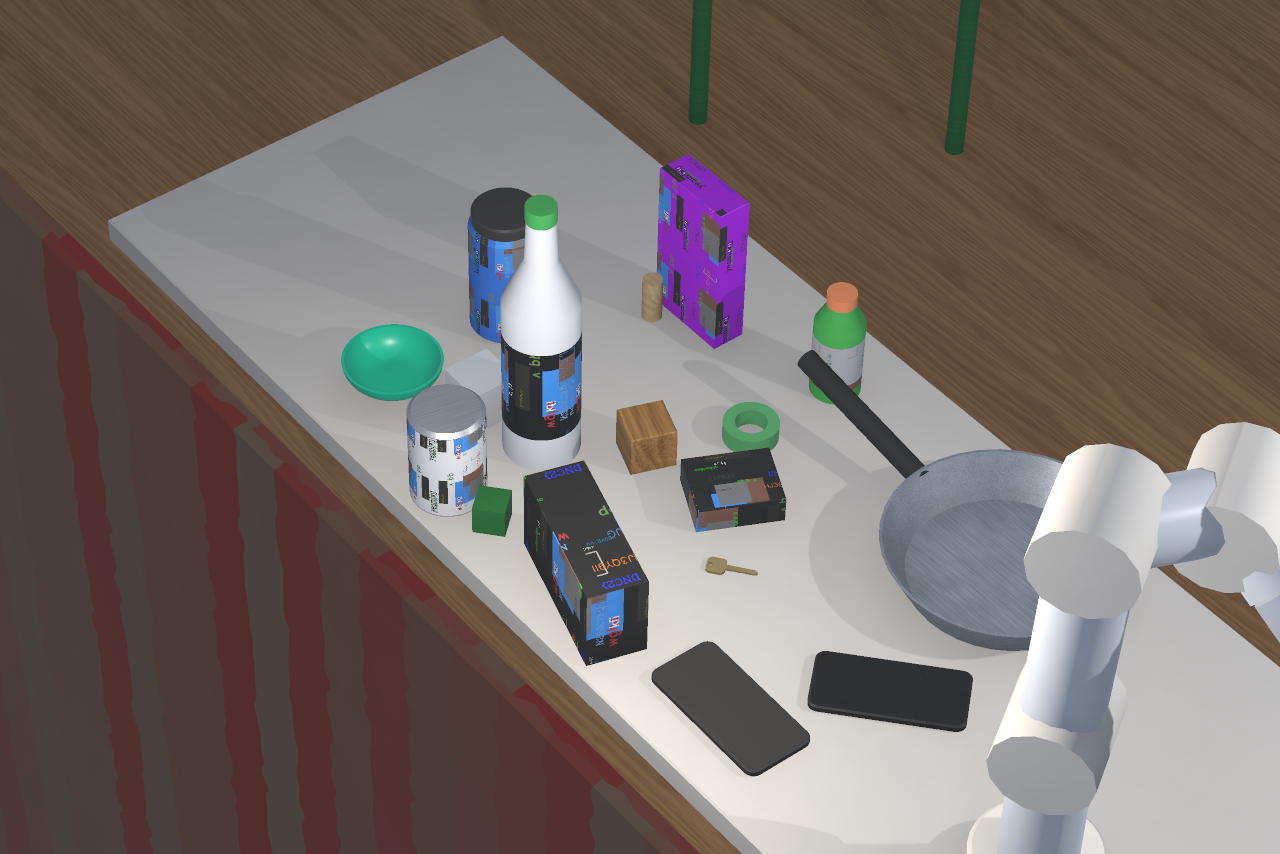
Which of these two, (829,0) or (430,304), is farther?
(829,0)

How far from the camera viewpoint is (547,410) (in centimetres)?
313.5

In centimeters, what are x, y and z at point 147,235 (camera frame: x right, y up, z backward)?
(-50.6, 19.7, -342.2)

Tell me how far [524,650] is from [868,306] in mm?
796

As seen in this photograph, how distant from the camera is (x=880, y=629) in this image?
10.014 ft

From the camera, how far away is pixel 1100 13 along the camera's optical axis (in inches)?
201.75

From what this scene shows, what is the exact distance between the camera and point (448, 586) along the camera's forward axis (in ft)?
13.92

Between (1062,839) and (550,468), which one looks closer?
(1062,839)

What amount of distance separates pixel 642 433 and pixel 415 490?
8.74 inches

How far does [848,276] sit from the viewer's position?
4.68m

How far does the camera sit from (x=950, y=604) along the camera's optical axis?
307.1 centimetres

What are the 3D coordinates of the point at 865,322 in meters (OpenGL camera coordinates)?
(0.218, 0.101, -3.217)

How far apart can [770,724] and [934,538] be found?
0.28 metres

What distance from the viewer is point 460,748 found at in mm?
2330

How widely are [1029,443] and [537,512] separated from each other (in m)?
1.54

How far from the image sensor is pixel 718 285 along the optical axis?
3.26 m

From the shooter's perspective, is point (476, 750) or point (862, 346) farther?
point (862, 346)
